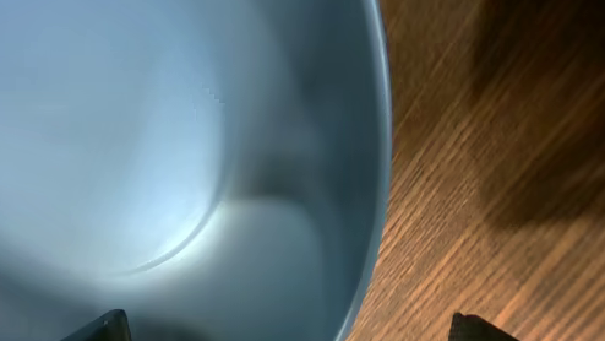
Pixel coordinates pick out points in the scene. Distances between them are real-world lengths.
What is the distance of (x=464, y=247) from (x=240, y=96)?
8.2 cm

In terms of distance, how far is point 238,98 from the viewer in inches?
4.59

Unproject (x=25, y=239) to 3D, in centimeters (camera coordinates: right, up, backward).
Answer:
(-10.0, -2.5, -14.0)

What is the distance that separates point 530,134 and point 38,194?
0.157m

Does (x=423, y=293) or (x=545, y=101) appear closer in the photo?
(x=545, y=101)

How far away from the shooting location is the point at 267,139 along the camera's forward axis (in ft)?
0.381

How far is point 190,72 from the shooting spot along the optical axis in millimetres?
118

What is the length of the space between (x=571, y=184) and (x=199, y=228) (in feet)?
0.369

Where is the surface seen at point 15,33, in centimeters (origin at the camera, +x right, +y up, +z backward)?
(-8.7, 4.1, -12.0)

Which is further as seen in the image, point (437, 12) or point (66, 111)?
point (66, 111)

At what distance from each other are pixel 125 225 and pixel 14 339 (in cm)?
6.0

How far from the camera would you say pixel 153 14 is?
0.375 ft

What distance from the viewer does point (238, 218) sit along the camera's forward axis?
125mm

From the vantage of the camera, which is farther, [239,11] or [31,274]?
[31,274]

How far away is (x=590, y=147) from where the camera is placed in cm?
10.8

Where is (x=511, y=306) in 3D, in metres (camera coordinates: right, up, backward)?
(0.067, -0.044, -0.126)

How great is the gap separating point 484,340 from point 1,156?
0.153 meters

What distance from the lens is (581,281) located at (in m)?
0.120

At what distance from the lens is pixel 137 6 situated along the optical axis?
0.114m

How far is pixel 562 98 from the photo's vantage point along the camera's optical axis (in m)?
0.106

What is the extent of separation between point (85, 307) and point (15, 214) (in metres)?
0.041
